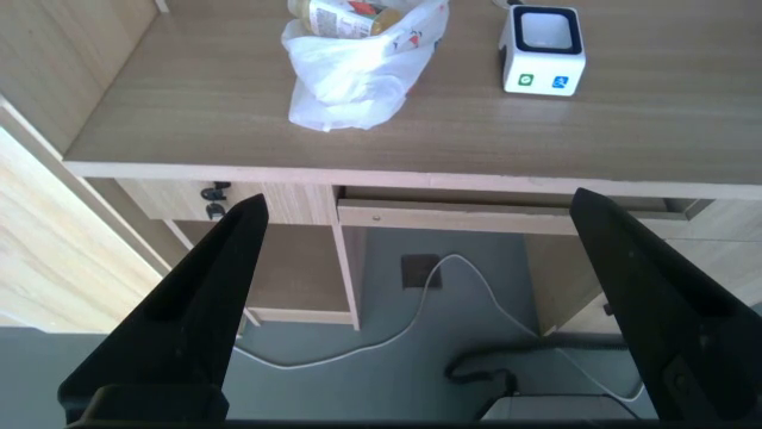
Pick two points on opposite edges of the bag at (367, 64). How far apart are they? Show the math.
Physical size ~ 14.5 cm
Endpoints: (295, 69), (428, 61)
Size in the image = sqrt((428 - 295)**2 + (69 - 61)**2) = 133 px
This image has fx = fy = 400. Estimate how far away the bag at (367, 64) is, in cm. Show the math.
Depth = focal length * physical size / size in the image = 400 * 14.5 / 133 = 43.6 cm
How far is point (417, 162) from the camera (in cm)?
45.9
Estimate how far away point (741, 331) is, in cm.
7.3
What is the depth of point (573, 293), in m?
0.857
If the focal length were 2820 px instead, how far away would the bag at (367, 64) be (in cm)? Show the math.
Depth = focal length * physical size / size in the image = 2820 * 14.5 / 133 = 307.4 cm
